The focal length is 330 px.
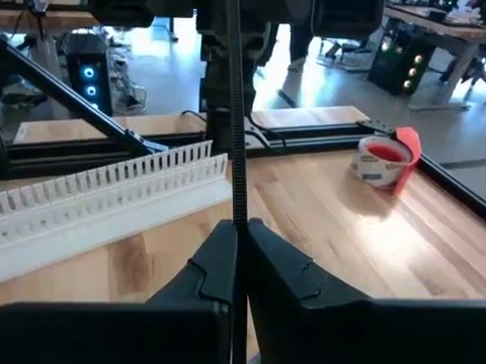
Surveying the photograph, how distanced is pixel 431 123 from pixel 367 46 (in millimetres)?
1217

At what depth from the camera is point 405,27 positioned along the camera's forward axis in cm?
270.2

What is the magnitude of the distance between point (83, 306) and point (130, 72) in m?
2.977

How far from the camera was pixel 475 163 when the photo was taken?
7.146ft

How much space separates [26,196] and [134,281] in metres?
0.171

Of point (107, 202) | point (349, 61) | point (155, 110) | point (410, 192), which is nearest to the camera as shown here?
point (107, 202)

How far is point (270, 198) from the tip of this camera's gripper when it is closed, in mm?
381

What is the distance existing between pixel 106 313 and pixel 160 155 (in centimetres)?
45.3

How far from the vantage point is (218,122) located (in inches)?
20.95

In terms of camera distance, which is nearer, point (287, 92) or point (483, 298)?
point (483, 298)

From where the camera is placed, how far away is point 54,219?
1.196 ft

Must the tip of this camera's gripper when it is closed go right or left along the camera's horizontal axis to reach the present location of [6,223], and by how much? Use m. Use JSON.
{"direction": "left", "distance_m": 0.254}

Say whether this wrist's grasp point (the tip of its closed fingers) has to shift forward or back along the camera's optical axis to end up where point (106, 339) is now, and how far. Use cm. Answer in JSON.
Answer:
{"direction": "back", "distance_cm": 7.5}

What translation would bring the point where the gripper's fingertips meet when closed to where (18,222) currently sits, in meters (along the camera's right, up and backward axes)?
(-0.246, -0.025, -0.228)

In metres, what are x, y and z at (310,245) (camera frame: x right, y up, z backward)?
(0.085, -0.081, -0.428)

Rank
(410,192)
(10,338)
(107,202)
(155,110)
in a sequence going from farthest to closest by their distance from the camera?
(155,110), (410,192), (107,202), (10,338)

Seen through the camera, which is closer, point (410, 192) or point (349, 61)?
point (410, 192)

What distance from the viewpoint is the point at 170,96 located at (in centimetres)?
248.8

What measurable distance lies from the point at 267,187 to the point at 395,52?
280.2cm

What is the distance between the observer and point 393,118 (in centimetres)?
250.8

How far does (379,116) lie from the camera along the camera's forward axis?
2.484m

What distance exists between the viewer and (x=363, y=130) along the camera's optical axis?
27.13 inches

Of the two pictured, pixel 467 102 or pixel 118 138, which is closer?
pixel 118 138

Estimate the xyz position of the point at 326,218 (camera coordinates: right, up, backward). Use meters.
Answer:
(0.116, -0.052, -0.474)

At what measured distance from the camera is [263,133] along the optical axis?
0.592m

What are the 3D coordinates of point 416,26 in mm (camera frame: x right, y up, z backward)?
(1315, 1191, -2594)

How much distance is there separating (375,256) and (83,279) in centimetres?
35.0
